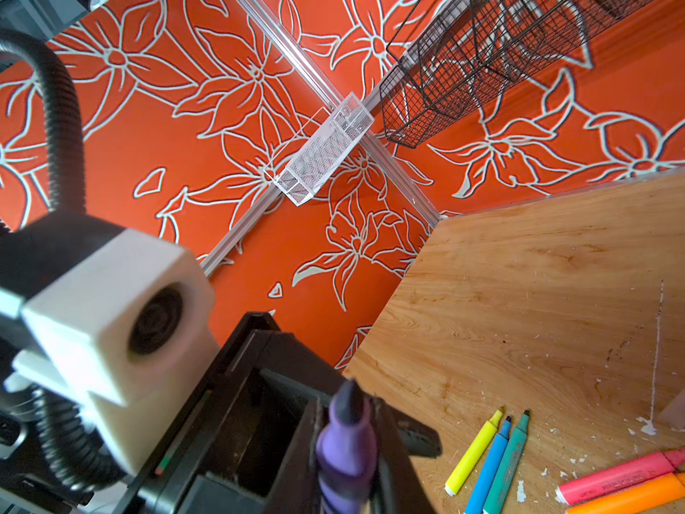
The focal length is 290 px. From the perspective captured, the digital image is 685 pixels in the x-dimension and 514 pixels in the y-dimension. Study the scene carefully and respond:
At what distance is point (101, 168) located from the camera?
2.040ft

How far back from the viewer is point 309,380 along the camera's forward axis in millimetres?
123

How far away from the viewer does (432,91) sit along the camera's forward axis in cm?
60.0

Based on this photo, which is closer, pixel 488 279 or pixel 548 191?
pixel 488 279

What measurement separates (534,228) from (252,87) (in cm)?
74.0

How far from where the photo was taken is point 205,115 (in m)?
0.701

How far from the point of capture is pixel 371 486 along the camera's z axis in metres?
0.062

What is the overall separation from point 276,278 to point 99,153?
18.09 inches

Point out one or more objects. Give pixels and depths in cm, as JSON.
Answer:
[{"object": "yellow pen", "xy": [475, 454], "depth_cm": 37.6}, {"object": "pink pen", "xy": [626, 474], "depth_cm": 26.7}]

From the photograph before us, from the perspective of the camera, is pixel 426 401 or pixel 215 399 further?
pixel 426 401

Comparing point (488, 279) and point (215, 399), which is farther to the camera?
point (488, 279)

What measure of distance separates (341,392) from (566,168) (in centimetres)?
68.4

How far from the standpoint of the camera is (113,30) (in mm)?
635

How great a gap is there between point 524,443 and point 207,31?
0.992m

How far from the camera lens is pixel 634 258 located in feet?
1.272

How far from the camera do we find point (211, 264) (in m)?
0.681

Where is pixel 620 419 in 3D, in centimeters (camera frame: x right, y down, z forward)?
(29.1, 15.8, 30.0)

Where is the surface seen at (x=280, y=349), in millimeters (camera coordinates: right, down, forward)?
(-29, 41, 137)
